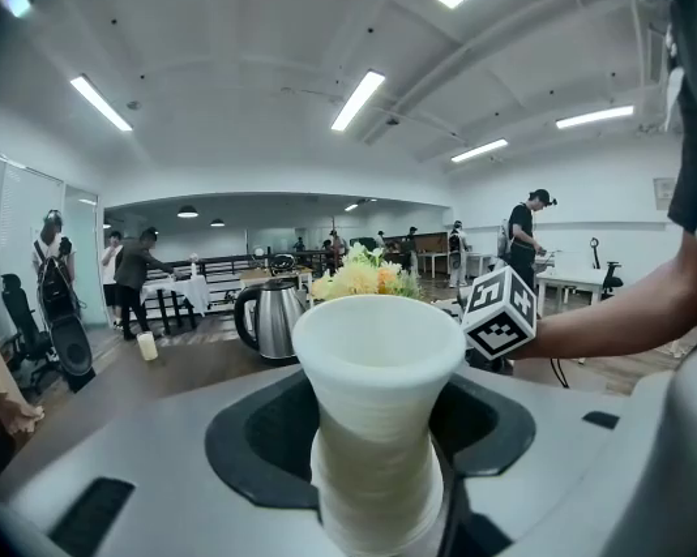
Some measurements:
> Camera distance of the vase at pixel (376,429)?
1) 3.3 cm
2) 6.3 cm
2
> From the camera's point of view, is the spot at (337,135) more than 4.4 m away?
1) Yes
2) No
2
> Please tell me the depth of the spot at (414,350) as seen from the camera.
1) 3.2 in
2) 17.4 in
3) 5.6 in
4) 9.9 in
1
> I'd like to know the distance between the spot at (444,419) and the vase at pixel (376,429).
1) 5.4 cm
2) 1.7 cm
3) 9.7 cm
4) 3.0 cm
4
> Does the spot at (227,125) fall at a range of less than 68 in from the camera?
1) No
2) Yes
1
